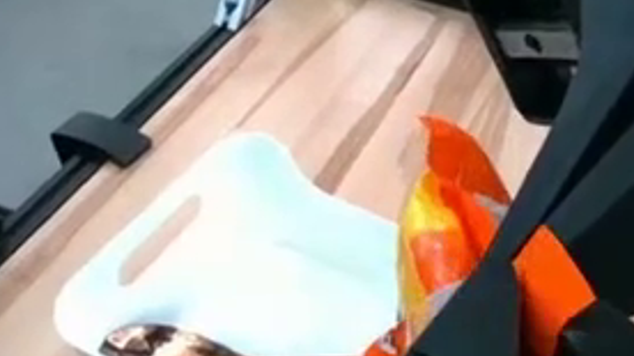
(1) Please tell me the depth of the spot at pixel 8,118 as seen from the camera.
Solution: About 72.0 in.
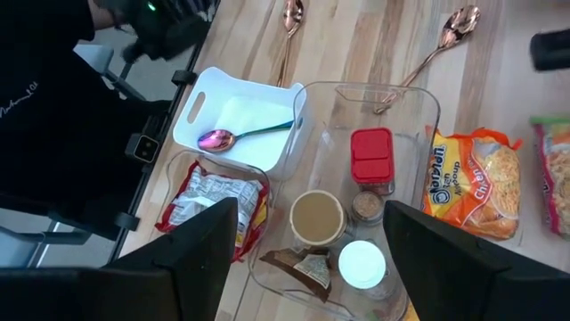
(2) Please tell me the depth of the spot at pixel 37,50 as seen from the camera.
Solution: About 21.3 in.
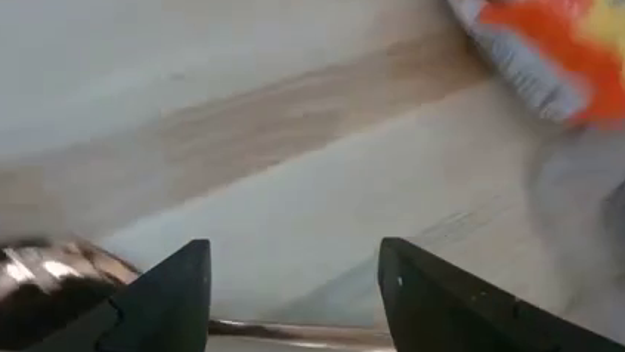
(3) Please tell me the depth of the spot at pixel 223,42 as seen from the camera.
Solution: About 6.9 in.
